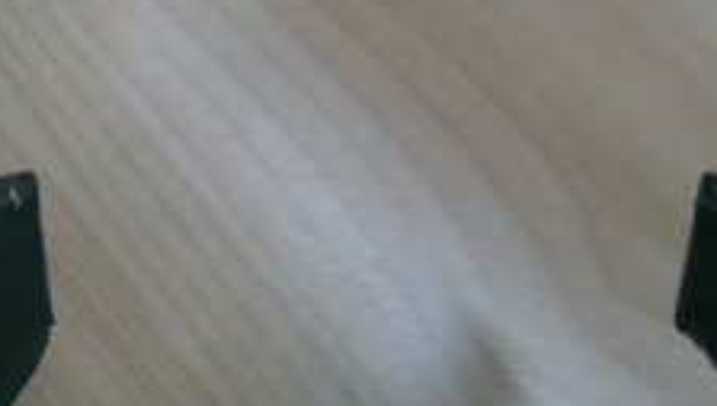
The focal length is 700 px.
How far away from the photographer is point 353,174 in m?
0.148

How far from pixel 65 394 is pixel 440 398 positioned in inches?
2.76

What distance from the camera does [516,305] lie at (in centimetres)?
14.5

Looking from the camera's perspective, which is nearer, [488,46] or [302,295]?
[302,295]

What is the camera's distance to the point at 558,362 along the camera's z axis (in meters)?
0.142

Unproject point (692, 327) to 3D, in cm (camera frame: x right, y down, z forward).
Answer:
(4.4, 1.6, 9.6)

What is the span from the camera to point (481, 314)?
143 millimetres

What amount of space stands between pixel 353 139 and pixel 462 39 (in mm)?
37

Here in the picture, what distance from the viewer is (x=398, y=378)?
136 mm

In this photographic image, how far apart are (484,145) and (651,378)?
0.057 m

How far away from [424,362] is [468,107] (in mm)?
57

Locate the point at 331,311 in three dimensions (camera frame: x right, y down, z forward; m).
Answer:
(-0.006, 0.021, 0.138)

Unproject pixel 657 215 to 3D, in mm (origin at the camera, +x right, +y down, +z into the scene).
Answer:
(64, 2, 156)

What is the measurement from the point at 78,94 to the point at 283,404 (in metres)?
0.078

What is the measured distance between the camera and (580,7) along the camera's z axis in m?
0.171

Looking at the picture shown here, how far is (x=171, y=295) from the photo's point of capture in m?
0.135

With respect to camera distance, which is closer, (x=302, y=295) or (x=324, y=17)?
(x=302, y=295)

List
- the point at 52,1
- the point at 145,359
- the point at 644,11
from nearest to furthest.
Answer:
the point at 145,359
the point at 52,1
the point at 644,11

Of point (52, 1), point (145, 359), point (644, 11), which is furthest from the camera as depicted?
point (644, 11)

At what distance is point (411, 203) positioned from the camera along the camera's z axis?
14.8cm

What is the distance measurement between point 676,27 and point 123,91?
0.434 ft

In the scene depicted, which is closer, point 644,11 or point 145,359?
point 145,359

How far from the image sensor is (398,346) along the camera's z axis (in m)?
0.138
